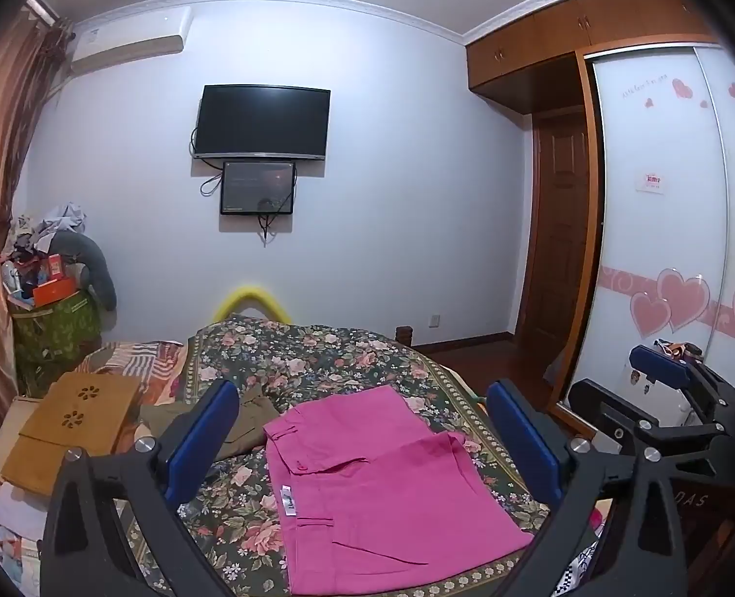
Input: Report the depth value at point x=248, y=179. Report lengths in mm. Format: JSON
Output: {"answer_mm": 1391}
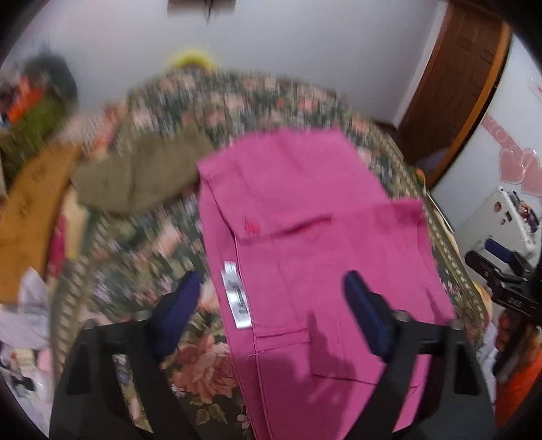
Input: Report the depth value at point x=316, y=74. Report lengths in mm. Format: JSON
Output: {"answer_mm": 1331}
